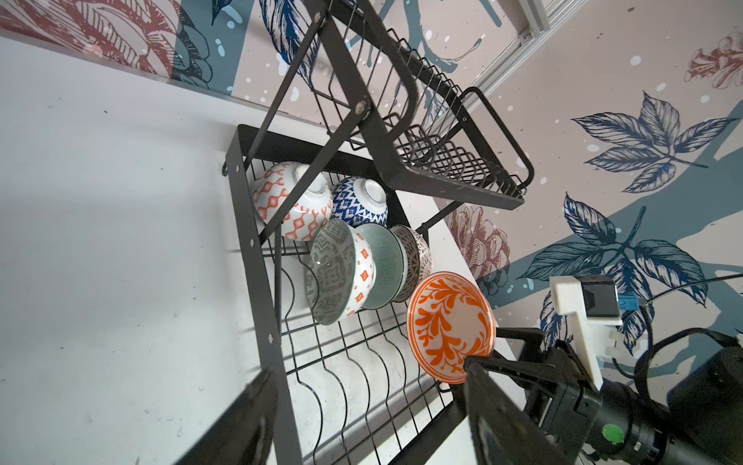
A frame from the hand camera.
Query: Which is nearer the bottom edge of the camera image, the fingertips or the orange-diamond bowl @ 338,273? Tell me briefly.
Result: The fingertips are nearer the bottom of the camera image than the orange-diamond bowl @ 338,273.
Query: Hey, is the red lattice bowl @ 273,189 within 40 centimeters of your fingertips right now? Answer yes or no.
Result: yes
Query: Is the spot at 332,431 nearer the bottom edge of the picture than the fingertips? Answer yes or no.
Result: Yes.
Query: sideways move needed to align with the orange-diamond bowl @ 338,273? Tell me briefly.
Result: For the orange-diamond bowl @ 338,273: 3.7 centimeters left.
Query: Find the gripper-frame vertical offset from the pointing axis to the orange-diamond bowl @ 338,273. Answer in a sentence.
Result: The gripper's vertical error to the orange-diamond bowl @ 338,273, expressed in its own frame, is 9.4 centimeters down.
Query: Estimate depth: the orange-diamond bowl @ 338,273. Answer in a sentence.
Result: The camera is 30.3 centimeters from the orange-diamond bowl @ 338,273.
